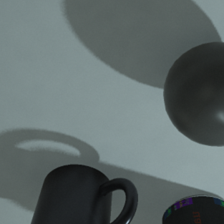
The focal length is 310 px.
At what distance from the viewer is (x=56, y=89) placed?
0.24 meters

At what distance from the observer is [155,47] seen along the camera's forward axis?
8.41 inches

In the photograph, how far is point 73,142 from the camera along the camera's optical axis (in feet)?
0.89

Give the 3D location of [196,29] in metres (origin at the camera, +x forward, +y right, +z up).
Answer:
(0.204, 0.057, 0.056)

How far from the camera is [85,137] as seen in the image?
266mm

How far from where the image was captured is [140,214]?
32.3cm

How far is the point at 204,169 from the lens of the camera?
0.922 ft

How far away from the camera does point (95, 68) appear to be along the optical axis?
0.23 metres

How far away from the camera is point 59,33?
21.2cm

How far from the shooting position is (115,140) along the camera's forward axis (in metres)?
0.27

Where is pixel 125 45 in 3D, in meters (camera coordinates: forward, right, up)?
(0.214, 0.009, 0.047)
